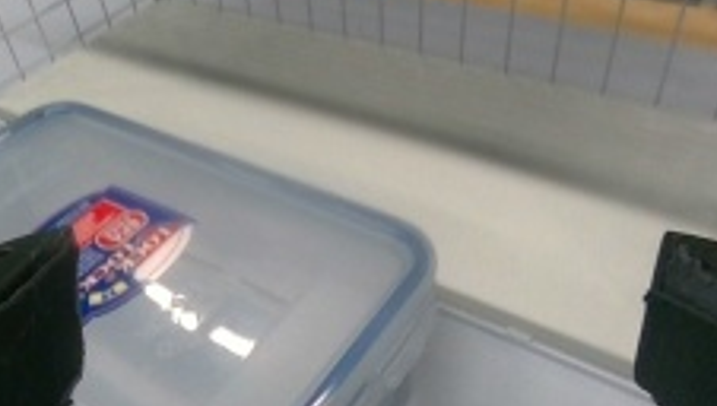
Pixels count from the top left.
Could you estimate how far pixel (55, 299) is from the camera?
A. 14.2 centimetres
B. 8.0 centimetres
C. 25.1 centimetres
B. 8.0 centimetres
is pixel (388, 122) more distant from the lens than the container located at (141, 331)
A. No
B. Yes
B. Yes
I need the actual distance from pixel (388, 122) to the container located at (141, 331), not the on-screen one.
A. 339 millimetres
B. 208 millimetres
B. 208 millimetres
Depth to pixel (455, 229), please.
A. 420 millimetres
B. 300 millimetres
B. 300 millimetres
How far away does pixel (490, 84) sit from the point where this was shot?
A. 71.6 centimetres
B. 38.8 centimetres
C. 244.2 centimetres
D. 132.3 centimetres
B. 38.8 centimetres
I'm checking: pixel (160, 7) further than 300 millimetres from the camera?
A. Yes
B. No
A. Yes
